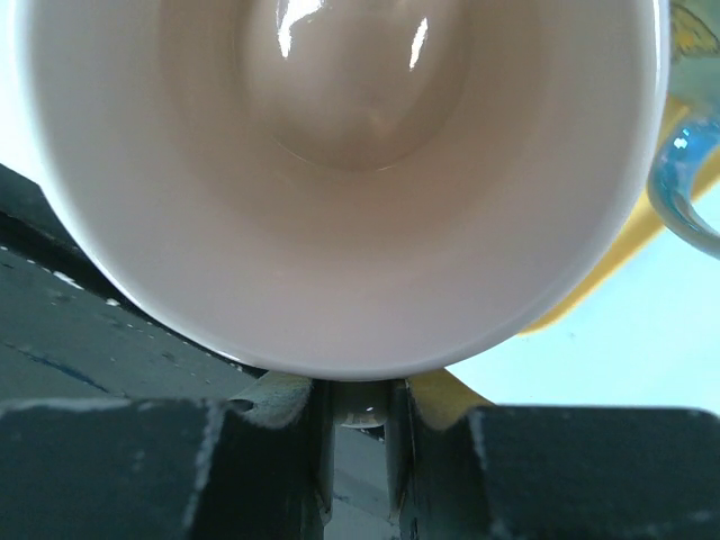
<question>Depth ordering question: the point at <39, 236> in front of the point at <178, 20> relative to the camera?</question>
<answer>no</answer>
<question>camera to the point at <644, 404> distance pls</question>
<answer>about 269 millimeters</answer>
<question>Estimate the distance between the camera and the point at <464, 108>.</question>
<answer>about 127 millimeters</answer>
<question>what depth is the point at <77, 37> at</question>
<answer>about 68 millimeters</answer>
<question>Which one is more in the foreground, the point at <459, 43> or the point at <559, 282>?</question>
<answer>the point at <559, 282></answer>
